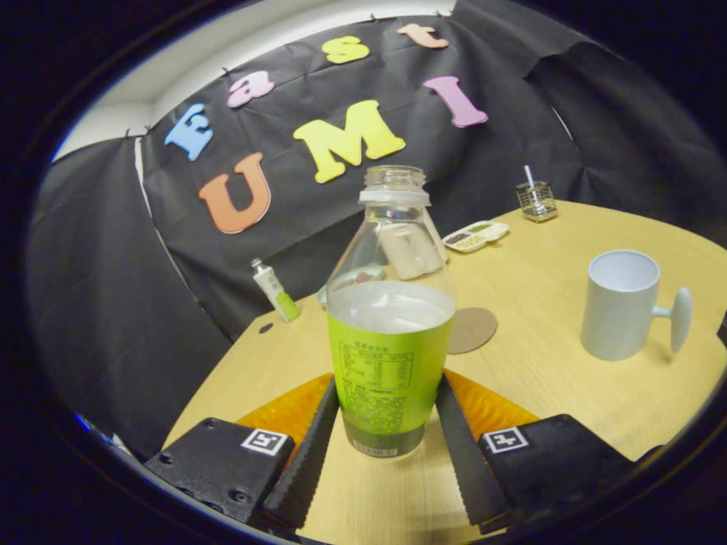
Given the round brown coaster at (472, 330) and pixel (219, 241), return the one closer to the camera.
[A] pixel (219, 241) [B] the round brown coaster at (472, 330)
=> B
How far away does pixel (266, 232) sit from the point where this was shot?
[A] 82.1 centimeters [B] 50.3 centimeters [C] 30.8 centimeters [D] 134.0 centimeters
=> A
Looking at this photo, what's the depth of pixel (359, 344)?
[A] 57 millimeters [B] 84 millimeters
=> B
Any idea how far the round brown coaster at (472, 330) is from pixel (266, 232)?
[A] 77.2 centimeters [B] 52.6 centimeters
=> A
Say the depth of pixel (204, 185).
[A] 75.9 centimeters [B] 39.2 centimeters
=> A
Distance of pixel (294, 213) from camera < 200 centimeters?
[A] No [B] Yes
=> B
